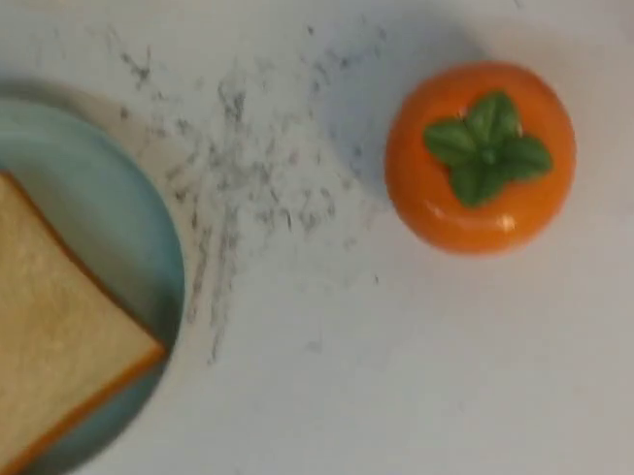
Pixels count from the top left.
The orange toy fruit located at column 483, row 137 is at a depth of 37 cm.
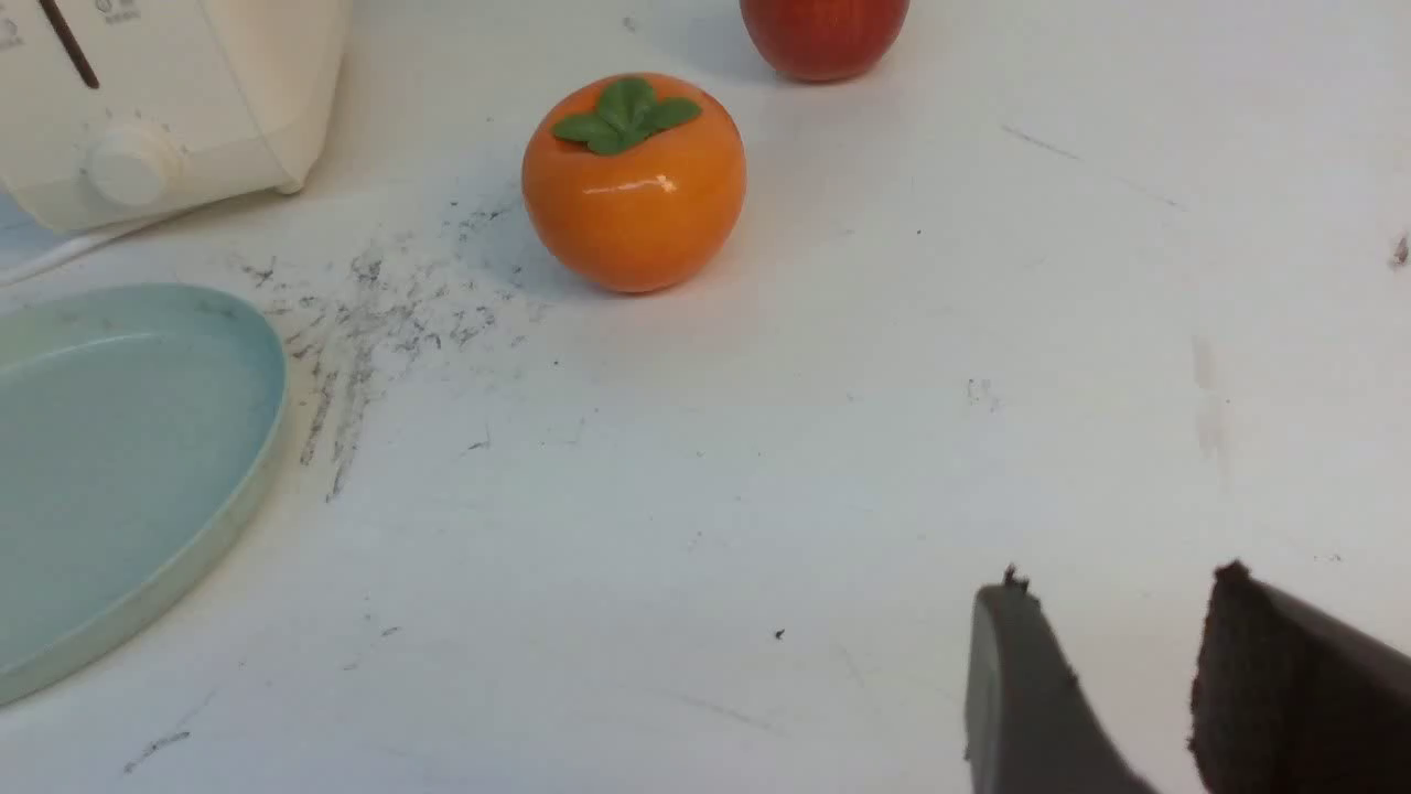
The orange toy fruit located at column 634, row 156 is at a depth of 34 cm.
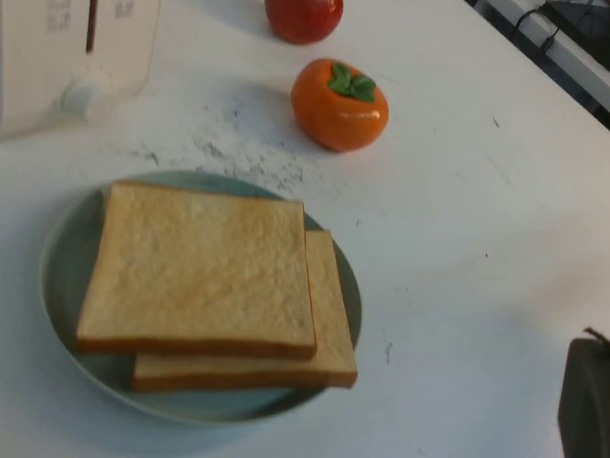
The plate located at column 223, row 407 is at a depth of 30 cm.
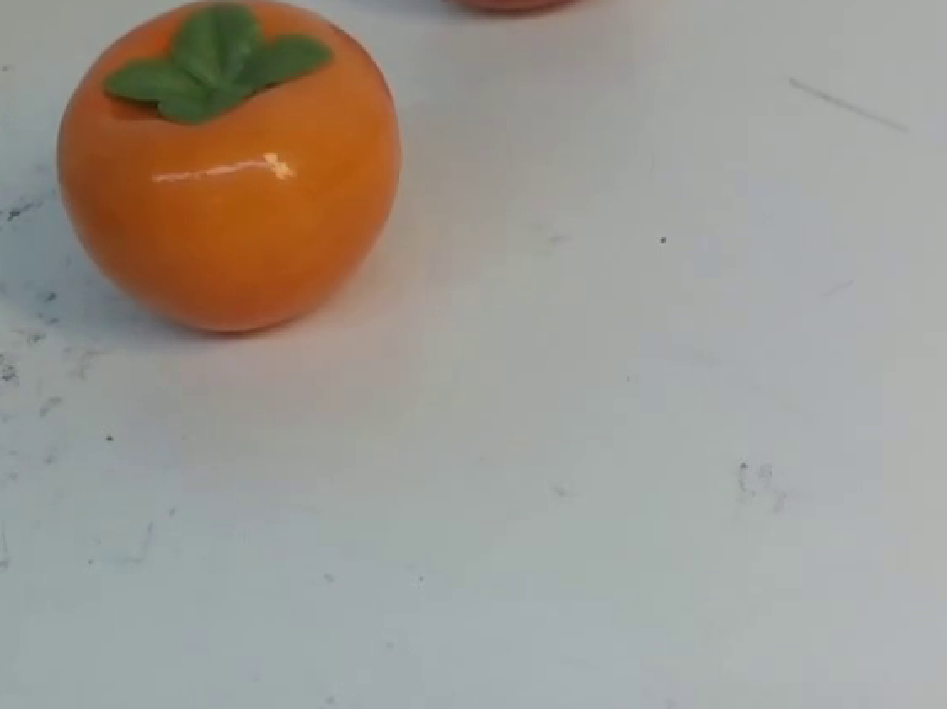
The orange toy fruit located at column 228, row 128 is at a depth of 34 cm.
